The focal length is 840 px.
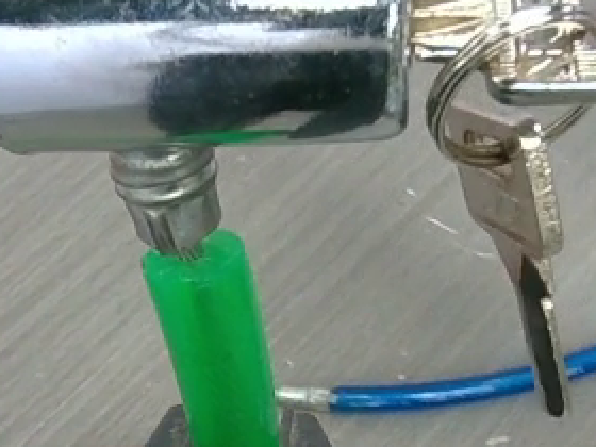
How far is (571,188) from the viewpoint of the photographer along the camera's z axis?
43.5 centimetres

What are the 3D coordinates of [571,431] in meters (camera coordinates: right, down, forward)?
(0.119, 0.091, 0.363)

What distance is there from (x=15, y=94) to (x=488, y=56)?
0.042 m

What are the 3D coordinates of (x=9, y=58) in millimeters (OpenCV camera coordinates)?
(-25, -14, 74)

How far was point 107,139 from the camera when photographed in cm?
8.0

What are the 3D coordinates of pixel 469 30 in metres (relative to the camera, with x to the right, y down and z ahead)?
(0.015, -0.017, 0.078)

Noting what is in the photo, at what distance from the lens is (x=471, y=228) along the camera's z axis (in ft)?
1.392

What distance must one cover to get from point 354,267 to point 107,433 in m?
0.143

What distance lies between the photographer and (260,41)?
2.83 inches

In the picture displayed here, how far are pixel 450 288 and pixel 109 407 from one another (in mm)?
171

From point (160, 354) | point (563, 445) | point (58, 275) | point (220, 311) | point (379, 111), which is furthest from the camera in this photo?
point (58, 275)

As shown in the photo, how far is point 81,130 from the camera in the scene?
0.078 metres

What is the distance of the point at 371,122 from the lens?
0.075 m

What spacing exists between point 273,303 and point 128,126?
0.330 m

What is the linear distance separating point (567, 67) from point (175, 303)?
0.047m

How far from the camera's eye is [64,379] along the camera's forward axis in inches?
15.20

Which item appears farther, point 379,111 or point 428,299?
point 428,299

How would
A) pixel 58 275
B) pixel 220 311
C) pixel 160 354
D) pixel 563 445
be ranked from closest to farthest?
pixel 220 311
pixel 563 445
pixel 160 354
pixel 58 275

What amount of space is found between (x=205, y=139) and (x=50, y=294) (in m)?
0.355

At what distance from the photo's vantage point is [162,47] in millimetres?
73

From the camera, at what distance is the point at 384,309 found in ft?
1.313

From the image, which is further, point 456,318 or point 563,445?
point 456,318
